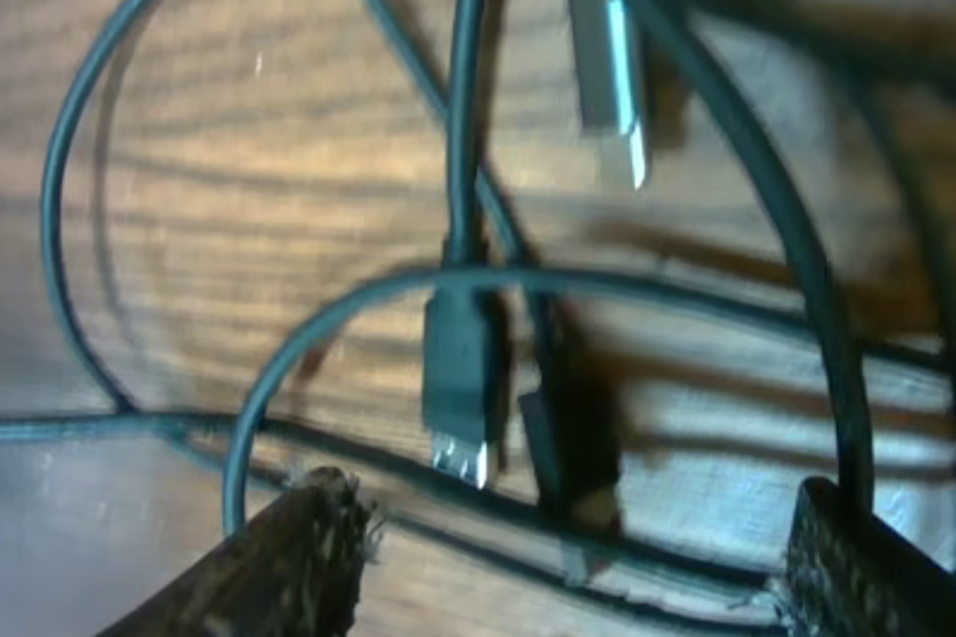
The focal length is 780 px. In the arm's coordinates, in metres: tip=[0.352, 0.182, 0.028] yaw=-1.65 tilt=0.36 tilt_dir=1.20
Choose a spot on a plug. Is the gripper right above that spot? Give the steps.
Plug: at (463, 314)
Going straight down, the gripper lands at: (662, 374)
Gap right in the image ~ -0.034 m
Gap up in the image ~ 0.007 m
Image right, in the arm's axes = (cos(yaw), sin(yaw)) = (cos(-1.65), sin(-1.65)) = (-0.079, -0.997)
Image up, in the arm's axes = (-sin(yaw), cos(yaw)) = (0.997, -0.079)
Move = gap right * image right + gap up * image up = -0.034 * (-0.079, -0.997) + 0.007 * (0.997, -0.079) = (0.010, 0.033) m
New position = tip + move = (0.352, 0.182) + (0.010, 0.033) = (0.362, 0.215) m
Distance to move = sqrt(0.010**2 + 0.033**2) = 0.034 m
Lined up (within 0.02 m)? 0.034 >= 0.02, so no
